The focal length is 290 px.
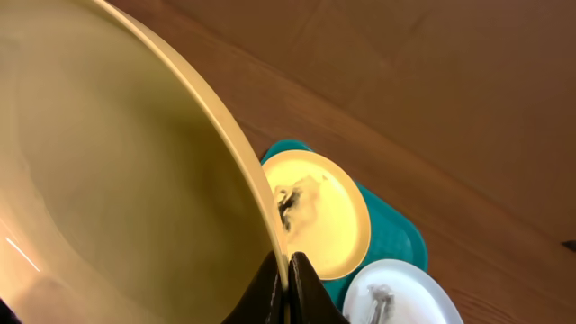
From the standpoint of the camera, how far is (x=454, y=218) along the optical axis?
1.880ft

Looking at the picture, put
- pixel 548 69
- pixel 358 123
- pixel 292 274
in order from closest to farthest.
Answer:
pixel 292 274, pixel 548 69, pixel 358 123

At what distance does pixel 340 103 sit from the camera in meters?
0.58

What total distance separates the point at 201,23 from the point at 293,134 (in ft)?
0.86

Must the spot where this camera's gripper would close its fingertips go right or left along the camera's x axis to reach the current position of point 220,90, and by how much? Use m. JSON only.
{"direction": "left", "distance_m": 0.104}

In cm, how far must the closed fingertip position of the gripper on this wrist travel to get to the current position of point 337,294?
31.5

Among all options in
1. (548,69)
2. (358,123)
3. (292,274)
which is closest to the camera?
(292,274)

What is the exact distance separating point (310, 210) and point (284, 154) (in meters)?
0.09

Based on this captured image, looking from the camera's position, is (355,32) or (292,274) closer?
(292,274)

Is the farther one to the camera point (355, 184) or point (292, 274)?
point (355, 184)

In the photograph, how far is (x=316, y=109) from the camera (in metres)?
0.55

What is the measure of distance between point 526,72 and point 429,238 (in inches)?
11.96

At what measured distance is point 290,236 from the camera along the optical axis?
381 mm

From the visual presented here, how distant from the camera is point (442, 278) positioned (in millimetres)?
477

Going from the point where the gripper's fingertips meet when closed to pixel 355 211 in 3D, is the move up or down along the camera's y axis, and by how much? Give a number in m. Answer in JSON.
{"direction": "down", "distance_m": 0.042}

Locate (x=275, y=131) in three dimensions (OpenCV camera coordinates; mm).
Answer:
(-15, -47, 472)

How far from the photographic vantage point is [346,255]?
1.309 ft

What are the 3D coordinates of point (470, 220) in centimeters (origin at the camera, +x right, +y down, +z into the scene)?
(37.7, 12.3, 59.1)

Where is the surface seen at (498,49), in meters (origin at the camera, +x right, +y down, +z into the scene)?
(0.319, -0.166, 0.433)

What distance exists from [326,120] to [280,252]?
0.48m

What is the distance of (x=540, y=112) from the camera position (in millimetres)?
488

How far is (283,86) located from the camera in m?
0.54

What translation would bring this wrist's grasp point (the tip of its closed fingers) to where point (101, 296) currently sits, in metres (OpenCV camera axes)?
(-0.086, 0.029, 0.040)

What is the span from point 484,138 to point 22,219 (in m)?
0.66

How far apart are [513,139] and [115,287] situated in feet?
2.14

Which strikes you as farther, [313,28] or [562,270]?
[562,270]

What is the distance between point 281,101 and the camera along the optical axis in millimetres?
515
